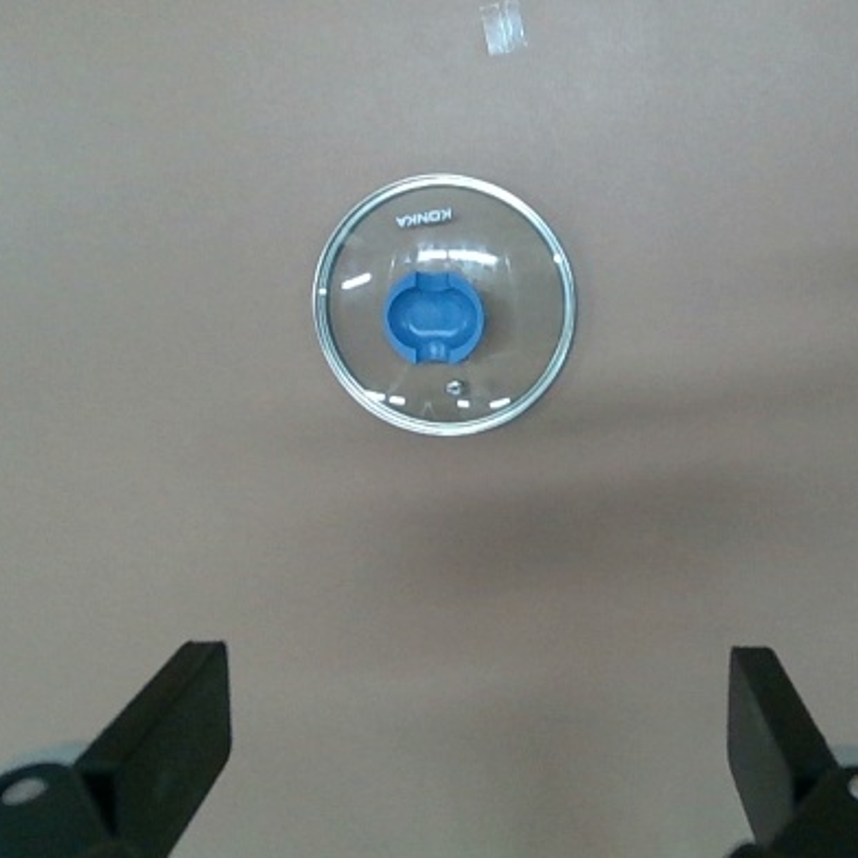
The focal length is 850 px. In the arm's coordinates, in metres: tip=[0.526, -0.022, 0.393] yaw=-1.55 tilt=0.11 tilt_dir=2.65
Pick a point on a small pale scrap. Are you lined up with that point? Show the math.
Small pale scrap: pixel (506, 27)
Where the gripper would land: (554, 323)
Gap right in the picture ≈ -0.027 m
Gap up in the picture ≈ 0.187 m
Picture right, in the arm's axes = (cos(yaw), sin(yaw)) = (cos(-1.55), sin(-1.55)) = (0.021, -1.000)
Picture up, in the arm's axes = (-sin(yaw), cos(yaw)) = (1.000, 0.021)
Move = gap right × picture right + gap up × picture up = -0.027 × (0.021, -1.000) + 0.187 × (1.000, 0.021) = (0.186, 0.031) m
Target = tip + move = (0.526, -0.022) + (0.186, 0.031) = (0.712, 0.009) m
Distance to move = √(0.186² + 0.031²) = 0.189 m
Lined up (within 0.02 m)? 0.189 ≥ 0.02, so no
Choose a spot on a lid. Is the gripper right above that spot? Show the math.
Lid: pixel (445, 305)
Where the gripper would land: (554, 323)
Gap right in the picture ≈ -0.064 m
Gap up in the picture ≈ 0.019 m
Picture right, in the arm's axes = (cos(yaw), sin(yaw)) = (cos(-1.55), sin(-1.55)) = (0.021, -1.000)
Picture up, in the arm's axes = (-sin(yaw), cos(yaw)) = (1.000, 0.021)
Move = gap right × picture right + gap up × picture up = -0.064 × (0.021, -1.000) + 0.019 × (1.000, 0.021) = (0.018, 0.064) m
Target = tip + move = (0.526, -0.022) + (0.018, 0.064) = (0.544, 0.042) m
Distance to move = √(0.018² + 0.064²) = 0.066 m
Lined up (within 0.02 m)? 0.066 ≥ 0.02, so no
